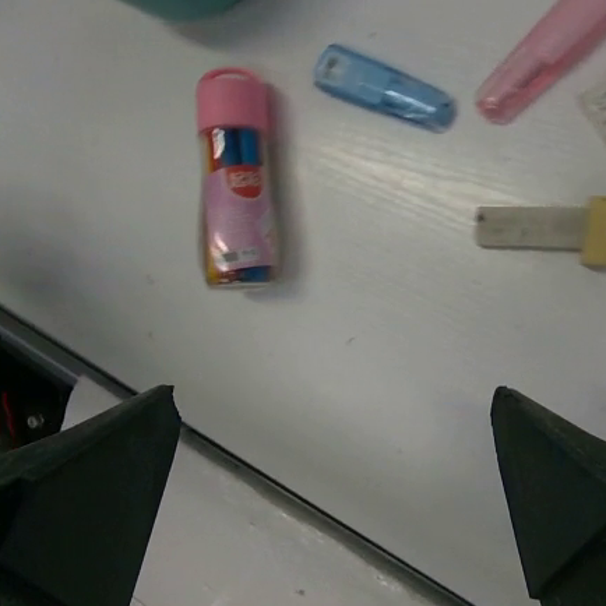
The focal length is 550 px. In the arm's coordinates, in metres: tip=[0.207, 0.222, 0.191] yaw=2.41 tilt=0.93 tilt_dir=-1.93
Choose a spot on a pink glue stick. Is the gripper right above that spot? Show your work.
Pink glue stick: pixel (573, 28)
Spot straight below the gripper: (485, 358)
Error right in the image ≈ 0.046 m
Error up in the image ≈ 0.164 m
Image right, in the arm's axes = (cos(yaw), sin(yaw)) = (cos(2.41), sin(2.41)) = (-0.744, 0.668)
Image up, in the arm's axes = (-sin(yaw), cos(yaw)) = (-0.668, -0.744)
Move = error right × image right + error up × image up = 0.046 × (-0.744, 0.668) + 0.164 × (-0.668, -0.744) = (-0.144, -0.091) m
Target = tip + move = (0.207, 0.222) + (-0.144, -0.091) = (0.063, 0.131) m
Length of the move = √((-0.144)² + (-0.091)²) = 0.170 m
Lined up (within 0.02 m)? 0.170 ≥ 0.02, so no
